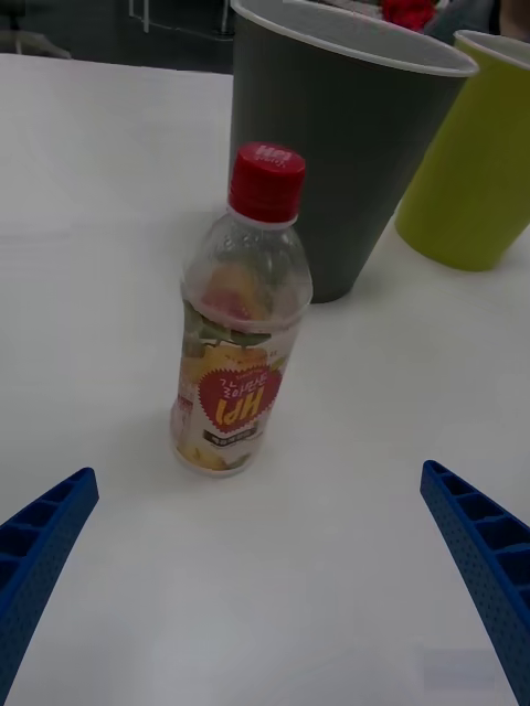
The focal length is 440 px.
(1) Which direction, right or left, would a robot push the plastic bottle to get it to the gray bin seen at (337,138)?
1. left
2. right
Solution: 2
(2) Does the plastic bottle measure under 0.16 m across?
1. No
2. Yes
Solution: 2
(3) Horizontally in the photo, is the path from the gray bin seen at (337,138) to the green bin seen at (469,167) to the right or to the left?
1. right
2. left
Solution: 1
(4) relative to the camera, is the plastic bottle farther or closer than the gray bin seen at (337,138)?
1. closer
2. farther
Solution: 1
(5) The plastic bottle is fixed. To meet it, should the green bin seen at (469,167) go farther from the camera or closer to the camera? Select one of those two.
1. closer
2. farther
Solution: 1
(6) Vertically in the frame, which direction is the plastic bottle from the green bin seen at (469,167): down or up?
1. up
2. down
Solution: 2
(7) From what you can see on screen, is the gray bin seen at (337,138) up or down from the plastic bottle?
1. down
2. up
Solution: 2
